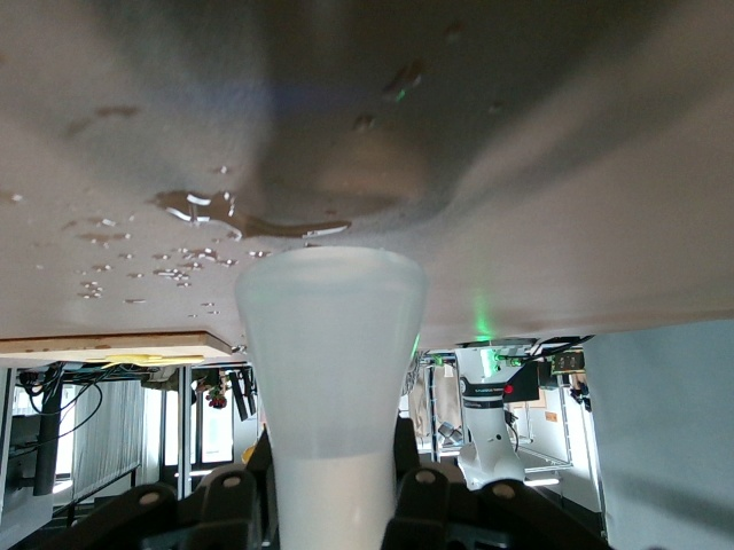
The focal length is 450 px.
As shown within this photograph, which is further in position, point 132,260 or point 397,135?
point 132,260

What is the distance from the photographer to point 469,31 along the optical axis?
73 mm

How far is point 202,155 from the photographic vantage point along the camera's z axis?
0.109 metres

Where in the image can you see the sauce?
(330,367)

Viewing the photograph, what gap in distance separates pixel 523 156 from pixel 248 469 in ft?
0.375

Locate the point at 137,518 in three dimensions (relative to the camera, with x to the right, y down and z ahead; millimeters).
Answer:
(-53, 55, 100)

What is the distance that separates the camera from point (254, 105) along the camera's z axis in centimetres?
9.0

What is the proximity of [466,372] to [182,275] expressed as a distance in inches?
45.59

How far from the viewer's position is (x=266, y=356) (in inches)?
5.14

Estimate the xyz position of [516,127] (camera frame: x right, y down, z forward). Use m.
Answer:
(0.035, -0.035, 0.104)

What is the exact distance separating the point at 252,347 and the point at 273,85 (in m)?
0.080

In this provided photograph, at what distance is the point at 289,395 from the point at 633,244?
0.192m

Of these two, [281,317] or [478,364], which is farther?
[478,364]

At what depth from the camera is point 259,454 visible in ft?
0.427

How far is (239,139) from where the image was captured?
103 mm

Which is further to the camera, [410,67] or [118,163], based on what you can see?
[118,163]

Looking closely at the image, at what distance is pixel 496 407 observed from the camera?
48.84 inches

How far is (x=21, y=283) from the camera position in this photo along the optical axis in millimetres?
233
